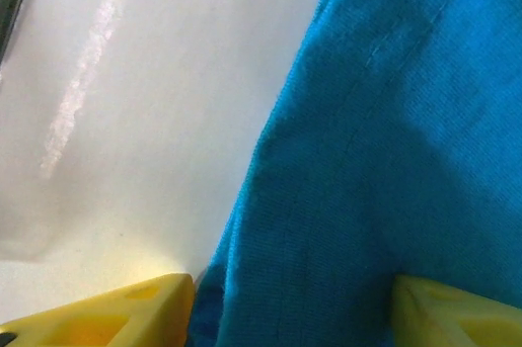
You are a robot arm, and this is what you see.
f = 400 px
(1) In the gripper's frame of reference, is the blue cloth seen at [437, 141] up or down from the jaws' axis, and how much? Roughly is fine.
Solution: Go 4 centimeters up.
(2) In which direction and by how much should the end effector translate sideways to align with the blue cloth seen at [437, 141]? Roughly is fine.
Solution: Maybe 3 centimeters to the right.
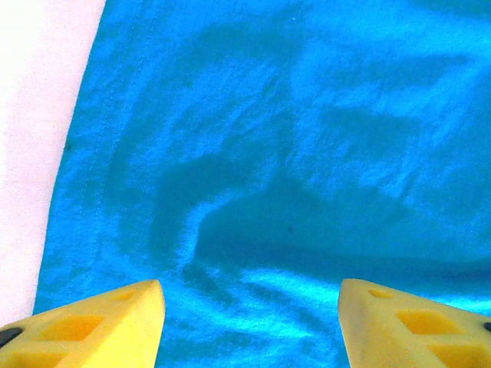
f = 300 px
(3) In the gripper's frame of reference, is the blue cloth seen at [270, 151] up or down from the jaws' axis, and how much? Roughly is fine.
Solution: Go 3 centimeters up.
